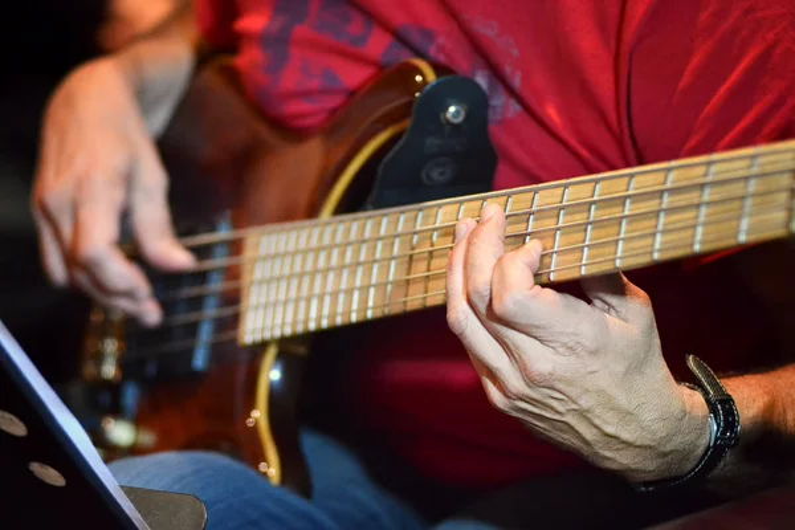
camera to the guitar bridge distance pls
I'd say 44.7 inches.
